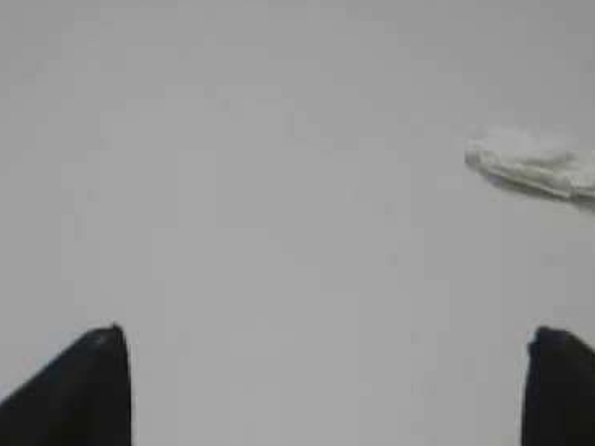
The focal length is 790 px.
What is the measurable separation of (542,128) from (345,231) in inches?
5.81

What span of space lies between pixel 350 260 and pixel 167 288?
0.10 m

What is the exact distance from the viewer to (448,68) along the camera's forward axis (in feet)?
1.71

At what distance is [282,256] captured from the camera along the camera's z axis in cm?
43.1

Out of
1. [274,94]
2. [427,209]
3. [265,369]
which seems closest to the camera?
[265,369]

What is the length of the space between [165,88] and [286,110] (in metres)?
0.08

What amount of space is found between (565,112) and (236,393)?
0.27 m

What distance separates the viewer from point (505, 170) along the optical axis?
1.480 feet

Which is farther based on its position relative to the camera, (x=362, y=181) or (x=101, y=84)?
(x=101, y=84)

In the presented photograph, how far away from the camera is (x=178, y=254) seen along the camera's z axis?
432mm

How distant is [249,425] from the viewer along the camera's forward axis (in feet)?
1.22

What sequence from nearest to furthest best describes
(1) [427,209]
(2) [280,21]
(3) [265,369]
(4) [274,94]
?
(3) [265,369] → (1) [427,209] → (4) [274,94] → (2) [280,21]

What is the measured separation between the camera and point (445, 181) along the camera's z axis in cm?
46.1

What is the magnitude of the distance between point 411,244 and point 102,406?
1.113 feet

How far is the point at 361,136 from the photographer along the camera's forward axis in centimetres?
48.4

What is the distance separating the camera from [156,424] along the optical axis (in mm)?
374

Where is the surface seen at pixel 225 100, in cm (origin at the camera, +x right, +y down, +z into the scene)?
(-4.6, -7.8, 50.3)

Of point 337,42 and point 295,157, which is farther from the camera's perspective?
point 337,42

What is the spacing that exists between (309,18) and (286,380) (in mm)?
276

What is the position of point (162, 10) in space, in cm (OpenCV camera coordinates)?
(-9.6, -15.1, 55.8)

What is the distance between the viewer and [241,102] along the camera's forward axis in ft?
1.65

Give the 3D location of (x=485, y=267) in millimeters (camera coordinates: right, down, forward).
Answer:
(101, 24, 424)
